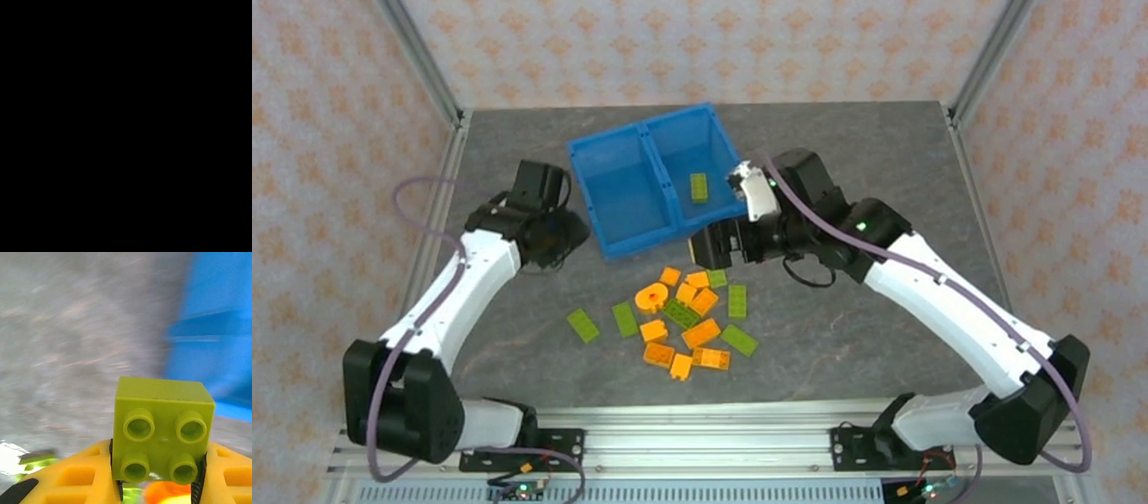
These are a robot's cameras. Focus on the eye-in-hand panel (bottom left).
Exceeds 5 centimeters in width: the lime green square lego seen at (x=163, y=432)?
No.

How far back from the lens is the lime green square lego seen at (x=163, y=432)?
0.08 meters.

